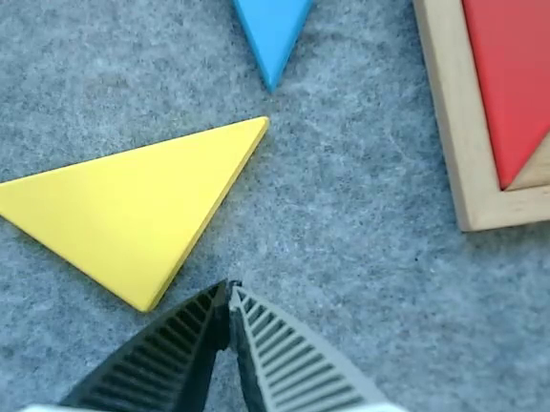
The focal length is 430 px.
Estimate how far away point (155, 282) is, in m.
0.122
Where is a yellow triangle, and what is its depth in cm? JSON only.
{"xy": [130, 214], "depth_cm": 12.4}
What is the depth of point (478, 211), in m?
0.115
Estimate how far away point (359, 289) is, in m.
0.125
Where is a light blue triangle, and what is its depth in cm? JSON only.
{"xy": [271, 30], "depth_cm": 12.3}
